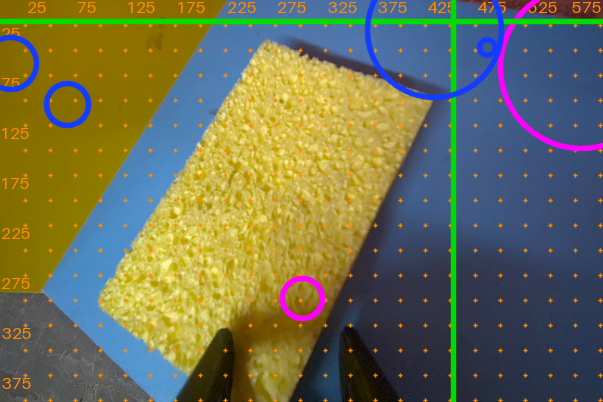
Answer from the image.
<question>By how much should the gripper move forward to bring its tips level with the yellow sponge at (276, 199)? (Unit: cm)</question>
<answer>3.1 centimeters</answer>
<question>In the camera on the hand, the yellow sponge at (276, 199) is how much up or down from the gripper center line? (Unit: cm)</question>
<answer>3.4 centimeters up</answer>
